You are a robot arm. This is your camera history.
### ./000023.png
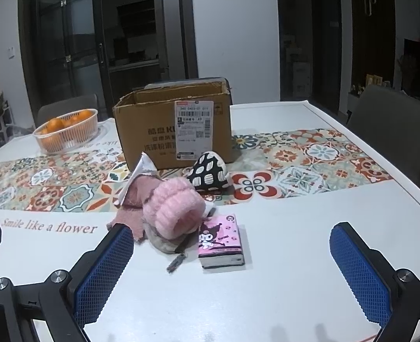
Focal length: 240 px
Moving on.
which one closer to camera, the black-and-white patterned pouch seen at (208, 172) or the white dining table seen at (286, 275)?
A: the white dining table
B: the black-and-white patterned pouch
A: the white dining table
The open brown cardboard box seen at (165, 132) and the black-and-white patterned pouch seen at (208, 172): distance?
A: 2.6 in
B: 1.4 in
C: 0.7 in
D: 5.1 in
D: 5.1 in
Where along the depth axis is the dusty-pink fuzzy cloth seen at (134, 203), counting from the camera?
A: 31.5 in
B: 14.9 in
B: 14.9 in
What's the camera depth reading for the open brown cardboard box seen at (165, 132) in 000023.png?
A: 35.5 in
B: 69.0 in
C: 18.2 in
C: 18.2 in
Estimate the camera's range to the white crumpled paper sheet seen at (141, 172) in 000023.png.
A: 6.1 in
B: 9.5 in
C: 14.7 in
C: 14.7 in
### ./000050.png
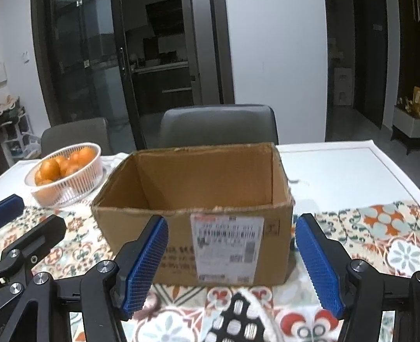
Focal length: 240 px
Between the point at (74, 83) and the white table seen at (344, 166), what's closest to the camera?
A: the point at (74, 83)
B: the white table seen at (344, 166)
B: the white table seen at (344, 166)
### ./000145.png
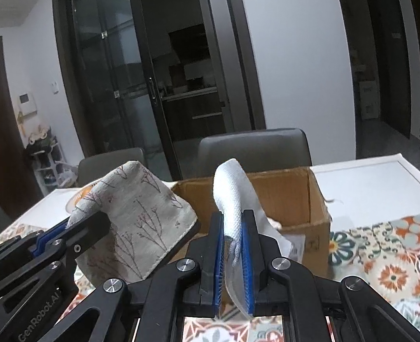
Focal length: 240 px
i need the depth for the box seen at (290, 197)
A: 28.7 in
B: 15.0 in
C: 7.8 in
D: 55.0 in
B: 15.0 in
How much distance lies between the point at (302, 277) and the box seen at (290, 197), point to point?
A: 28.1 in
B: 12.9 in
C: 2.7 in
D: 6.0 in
B: 12.9 in
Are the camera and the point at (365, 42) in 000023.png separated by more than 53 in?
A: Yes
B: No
A: Yes
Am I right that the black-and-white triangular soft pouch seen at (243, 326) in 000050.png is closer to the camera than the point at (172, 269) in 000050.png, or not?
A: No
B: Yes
B: Yes
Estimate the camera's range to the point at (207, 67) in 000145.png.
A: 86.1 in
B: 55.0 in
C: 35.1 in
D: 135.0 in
D: 135.0 in
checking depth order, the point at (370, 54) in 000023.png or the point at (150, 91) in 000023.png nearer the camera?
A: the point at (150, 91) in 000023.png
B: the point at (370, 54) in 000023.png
A: the point at (150, 91) in 000023.png
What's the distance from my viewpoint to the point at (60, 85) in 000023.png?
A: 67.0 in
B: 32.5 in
A: 67.0 in
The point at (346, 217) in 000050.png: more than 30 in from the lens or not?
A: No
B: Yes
A: No
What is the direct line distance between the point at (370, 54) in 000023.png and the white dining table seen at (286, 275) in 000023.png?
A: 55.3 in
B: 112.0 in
B: 112.0 in
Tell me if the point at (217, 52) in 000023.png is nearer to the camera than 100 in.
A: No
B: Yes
B: Yes
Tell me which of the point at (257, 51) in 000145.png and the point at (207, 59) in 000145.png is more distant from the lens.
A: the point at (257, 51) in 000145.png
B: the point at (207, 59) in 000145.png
B: the point at (207, 59) in 000145.png
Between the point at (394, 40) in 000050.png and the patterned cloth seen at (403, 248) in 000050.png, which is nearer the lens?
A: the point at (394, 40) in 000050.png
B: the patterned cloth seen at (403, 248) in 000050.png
B: the patterned cloth seen at (403, 248) in 000050.png
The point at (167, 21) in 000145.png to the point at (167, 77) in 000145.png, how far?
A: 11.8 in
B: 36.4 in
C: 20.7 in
B: 36.4 in
